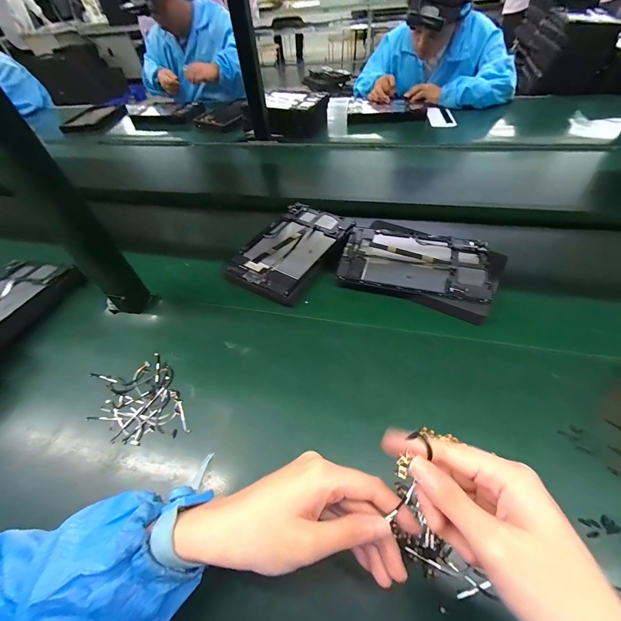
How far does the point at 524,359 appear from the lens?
1.426ft

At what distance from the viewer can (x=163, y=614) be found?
0.718 feet

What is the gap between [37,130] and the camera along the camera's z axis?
1.715 m

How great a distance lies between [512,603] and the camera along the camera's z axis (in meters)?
0.137

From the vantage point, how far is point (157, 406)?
39.8 cm

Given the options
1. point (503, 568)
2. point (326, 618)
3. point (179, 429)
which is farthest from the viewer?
point (179, 429)

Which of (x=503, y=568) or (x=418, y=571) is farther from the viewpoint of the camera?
(x=418, y=571)

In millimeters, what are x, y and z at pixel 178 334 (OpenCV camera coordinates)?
(-220, 40, 493)

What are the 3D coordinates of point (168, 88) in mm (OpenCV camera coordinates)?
(-620, -964, 1287)

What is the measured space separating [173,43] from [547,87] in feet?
4.920

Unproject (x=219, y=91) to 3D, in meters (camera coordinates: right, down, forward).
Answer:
(-0.389, -0.936, 1.263)

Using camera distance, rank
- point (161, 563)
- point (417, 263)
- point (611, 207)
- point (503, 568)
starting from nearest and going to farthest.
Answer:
point (503, 568) → point (161, 563) → point (417, 263) → point (611, 207)

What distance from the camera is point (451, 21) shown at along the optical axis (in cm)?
85.6

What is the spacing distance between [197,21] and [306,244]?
1.257 metres

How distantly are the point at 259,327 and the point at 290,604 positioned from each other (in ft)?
1.178

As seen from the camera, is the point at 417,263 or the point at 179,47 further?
the point at 179,47

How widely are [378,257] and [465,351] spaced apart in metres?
0.210

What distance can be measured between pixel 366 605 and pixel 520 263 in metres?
0.632

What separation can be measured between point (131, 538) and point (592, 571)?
0.254m

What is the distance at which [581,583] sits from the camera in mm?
135

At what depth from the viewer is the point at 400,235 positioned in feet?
1.821

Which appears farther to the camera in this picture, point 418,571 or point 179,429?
point 179,429

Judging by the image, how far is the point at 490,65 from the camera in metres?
0.912
